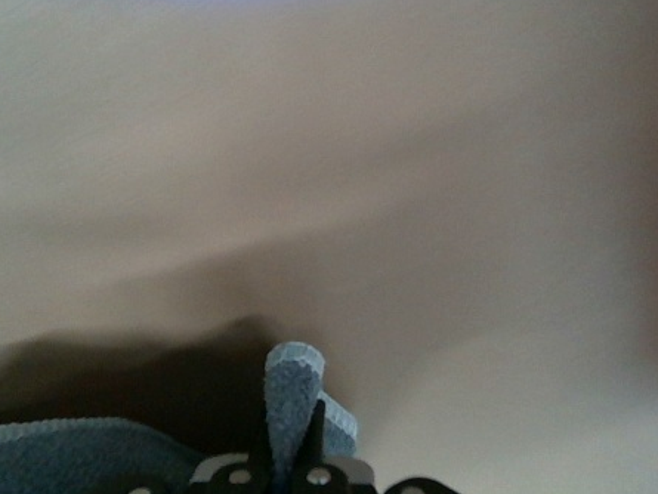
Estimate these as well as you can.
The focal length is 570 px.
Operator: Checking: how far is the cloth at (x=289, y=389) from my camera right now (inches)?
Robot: 5.3 in
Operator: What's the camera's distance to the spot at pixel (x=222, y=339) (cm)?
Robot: 16.7 cm
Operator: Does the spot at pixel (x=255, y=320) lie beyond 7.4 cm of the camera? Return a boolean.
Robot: True
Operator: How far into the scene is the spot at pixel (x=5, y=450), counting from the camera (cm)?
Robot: 13.2 cm
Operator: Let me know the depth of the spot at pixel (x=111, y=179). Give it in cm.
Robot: 13.4 cm
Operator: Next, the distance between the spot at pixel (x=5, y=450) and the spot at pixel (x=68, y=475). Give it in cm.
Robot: 1.5 cm
